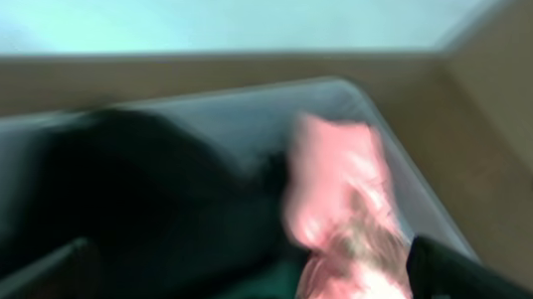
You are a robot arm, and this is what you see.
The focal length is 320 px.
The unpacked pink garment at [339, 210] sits 27 centimeters from the camera.
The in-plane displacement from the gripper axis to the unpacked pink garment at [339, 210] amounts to 8 centimeters to the right and 10 centimeters down.
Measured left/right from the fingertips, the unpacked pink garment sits 8 centimeters to the right.
